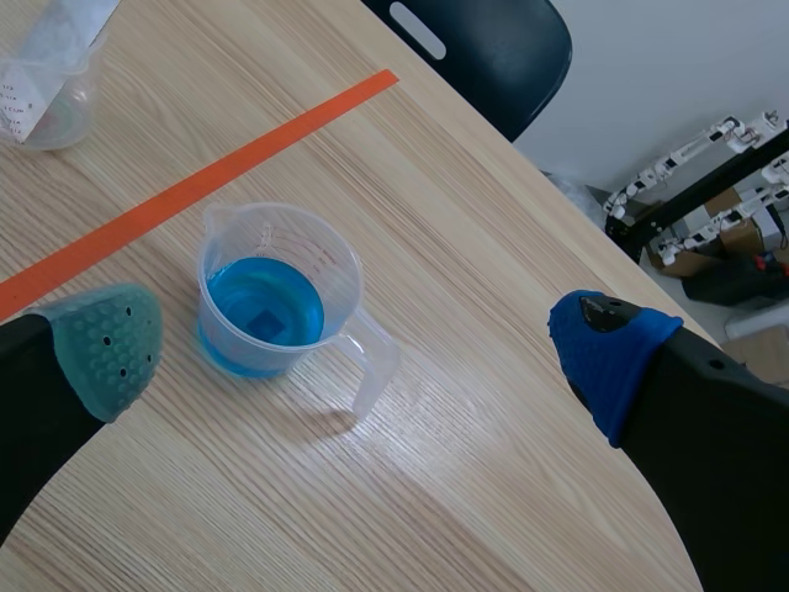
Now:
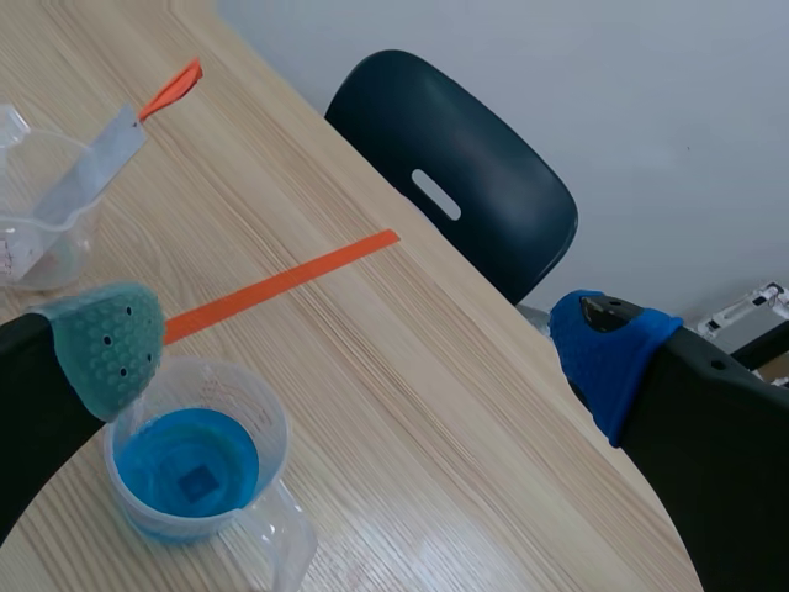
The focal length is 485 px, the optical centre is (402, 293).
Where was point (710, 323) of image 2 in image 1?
[667, 162]
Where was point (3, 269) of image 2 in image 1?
[5, 129]
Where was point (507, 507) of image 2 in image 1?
[528, 327]
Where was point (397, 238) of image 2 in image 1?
[396, 79]
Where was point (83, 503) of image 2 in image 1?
[165, 353]
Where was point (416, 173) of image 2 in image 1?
[394, 6]
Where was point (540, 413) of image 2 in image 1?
[548, 246]
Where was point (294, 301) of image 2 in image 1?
[309, 149]
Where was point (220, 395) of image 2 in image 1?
[279, 240]
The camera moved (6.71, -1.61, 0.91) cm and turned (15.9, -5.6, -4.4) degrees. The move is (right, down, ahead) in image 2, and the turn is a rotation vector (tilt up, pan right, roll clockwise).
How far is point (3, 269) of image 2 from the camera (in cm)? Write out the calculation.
In image 1: (5, 129)
Lens distortion: too large to triangulate
Depth by eye ≈ 33.0 cm
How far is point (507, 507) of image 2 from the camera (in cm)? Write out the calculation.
In image 1: (528, 327)
Lens distortion: small
Without the rotation = (528, 327) rotated by (-15.9, 5.6, 4.4) degrees = (582, 485)
Parallax in x = 582 - 507 = 75 px
Pixels from centre = 582 - 402 = 180 px
Depth = (focal length * move right - pixels from centre * move ahead) / parallax = (485 * 6.71 - 180 * 0.91) / 75 = (3254.35 - 163.8) / 75 = 3090.55 / 75 = 41.2 cm
